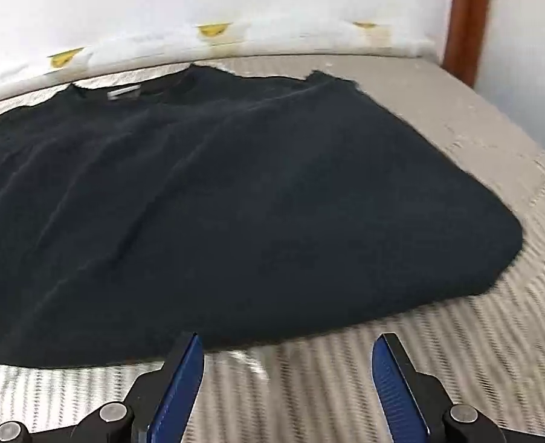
Which is nearer to us in this shot, the spot at x=282, y=101 or the spot at x=212, y=267? The nearer one is the spot at x=212, y=267.
If I'm looking through this camera, how far away is the bed cover at x=342, y=439, in cm? 14.5 cm, roughly.
How far does the spot at x=429, y=420 sit from the bed cover at x=342, y=439, in cm? Roughly 9.2 cm in a straight line.
what depth is the spot at x=464, y=188 at
Report lengths in cm. 23.0 cm.
the camera and the spot at x=389, y=242 less than 50 cm apart? Reply YES or NO. YES.
What is the distance between the spot at x=389, y=242 and the spot at x=464, y=188, measured point to point, in cm? My estimate is 7.7 cm.
Let me know the depth of the spot at x=429, y=420. Report lengths in cm. Close to 6.9 cm.
